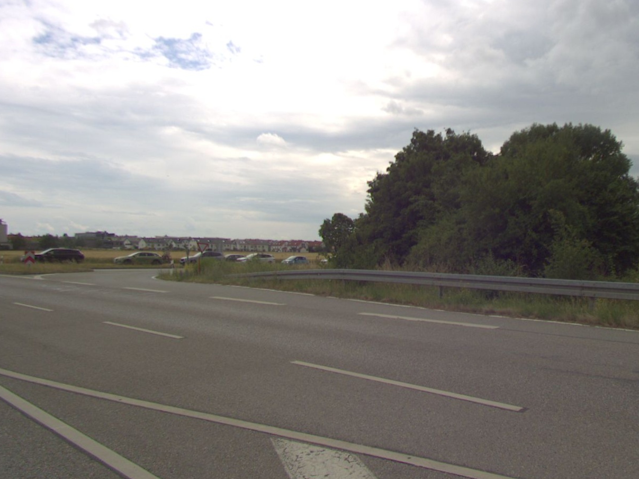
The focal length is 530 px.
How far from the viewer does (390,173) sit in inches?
1219

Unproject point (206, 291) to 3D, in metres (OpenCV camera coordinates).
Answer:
(-3.82, 1.73, 18.78)

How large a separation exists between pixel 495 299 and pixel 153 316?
8505 millimetres

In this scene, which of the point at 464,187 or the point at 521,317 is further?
the point at 464,187

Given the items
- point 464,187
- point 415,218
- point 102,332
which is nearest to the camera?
point 102,332

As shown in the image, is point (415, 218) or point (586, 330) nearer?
point (586, 330)

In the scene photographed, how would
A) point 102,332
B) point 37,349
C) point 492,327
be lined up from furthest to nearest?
point 102,332, point 492,327, point 37,349

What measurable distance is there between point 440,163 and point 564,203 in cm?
1622

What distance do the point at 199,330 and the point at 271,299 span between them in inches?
224

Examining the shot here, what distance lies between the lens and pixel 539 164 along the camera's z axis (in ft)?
56.5

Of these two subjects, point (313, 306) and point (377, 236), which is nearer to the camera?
point (313, 306)

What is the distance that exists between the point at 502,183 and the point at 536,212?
5.55ft

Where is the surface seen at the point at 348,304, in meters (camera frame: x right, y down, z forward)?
(0.79, 1.63, 13.64)

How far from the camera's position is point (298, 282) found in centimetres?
1849

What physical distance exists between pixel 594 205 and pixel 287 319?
678 inches

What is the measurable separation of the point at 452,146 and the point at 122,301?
2331 cm

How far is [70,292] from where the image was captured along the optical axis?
19.7m

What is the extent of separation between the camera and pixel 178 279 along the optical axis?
25648mm

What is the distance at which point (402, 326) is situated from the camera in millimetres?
9567

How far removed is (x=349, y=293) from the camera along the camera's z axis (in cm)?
1563

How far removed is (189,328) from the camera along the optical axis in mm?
10050

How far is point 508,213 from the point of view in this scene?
1766 cm

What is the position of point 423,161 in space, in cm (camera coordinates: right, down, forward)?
(625, -455, 3111)
